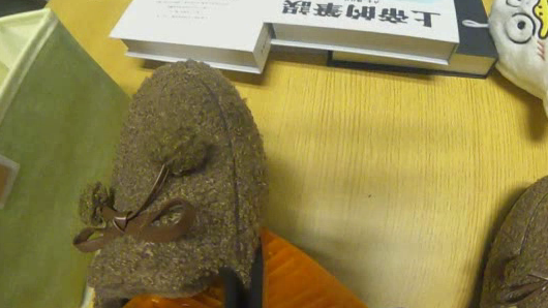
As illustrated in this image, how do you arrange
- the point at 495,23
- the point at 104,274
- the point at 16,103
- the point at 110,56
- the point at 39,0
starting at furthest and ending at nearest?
the point at 39,0
the point at 110,56
the point at 495,23
the point at 16,103
the point at 104,274

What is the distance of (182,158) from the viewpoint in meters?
0.13

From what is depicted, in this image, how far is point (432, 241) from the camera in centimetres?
25.7

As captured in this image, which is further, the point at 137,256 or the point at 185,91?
the point at 185,91

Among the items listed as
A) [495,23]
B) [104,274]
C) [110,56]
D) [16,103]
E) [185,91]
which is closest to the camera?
[104,274]

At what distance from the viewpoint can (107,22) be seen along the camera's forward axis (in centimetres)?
43.1

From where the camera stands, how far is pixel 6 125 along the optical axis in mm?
172

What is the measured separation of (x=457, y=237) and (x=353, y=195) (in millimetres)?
103

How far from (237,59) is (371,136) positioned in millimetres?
145

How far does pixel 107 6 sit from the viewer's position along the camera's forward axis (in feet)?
1.47

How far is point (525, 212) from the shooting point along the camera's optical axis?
8.53 inches

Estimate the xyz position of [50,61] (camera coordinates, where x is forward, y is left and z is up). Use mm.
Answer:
(198, 162, 71)

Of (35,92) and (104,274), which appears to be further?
(35,92)

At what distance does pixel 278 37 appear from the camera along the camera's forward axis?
0.965 ft

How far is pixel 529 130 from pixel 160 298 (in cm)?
34.1

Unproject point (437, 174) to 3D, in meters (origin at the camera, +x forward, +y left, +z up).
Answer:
(0.275, -0.143, -0.025)

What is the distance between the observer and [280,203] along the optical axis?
29.3 centimetres

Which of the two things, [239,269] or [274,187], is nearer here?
[239,269]

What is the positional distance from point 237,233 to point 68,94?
0.20 metres

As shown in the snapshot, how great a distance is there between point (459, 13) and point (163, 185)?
0.32 metres

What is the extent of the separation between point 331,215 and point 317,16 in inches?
7.63

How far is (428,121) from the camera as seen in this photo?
11.53 inches

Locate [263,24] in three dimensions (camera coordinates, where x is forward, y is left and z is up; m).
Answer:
(0.273, 0.008, 0.128)
